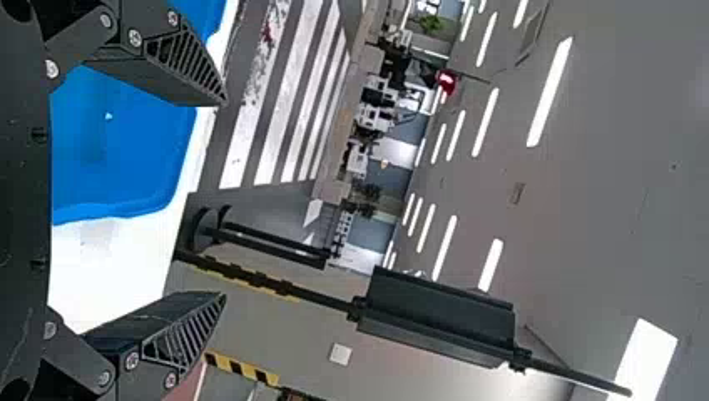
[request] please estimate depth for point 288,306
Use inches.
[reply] 95 in.
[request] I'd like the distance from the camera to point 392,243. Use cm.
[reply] 1203 cm.
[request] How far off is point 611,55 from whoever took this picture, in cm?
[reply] 306 cm.
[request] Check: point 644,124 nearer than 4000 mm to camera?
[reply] Yes.
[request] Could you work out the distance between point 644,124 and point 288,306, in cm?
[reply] 269 cm.
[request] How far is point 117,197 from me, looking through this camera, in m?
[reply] 0.34 m.
